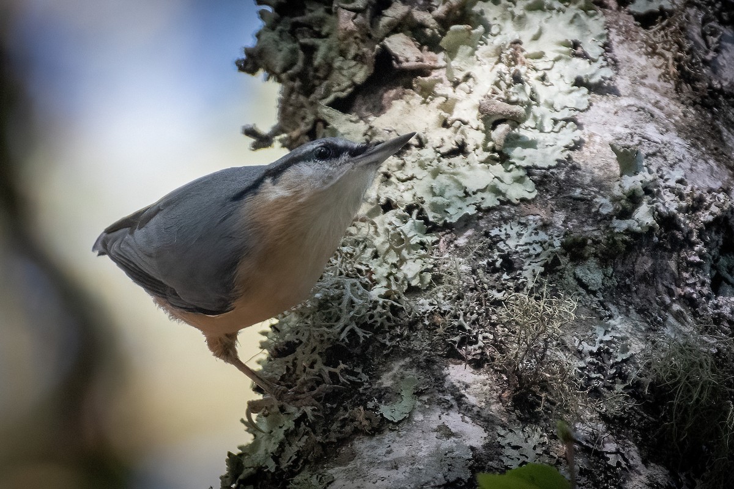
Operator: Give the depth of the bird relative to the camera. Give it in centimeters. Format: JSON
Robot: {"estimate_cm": 21.8}
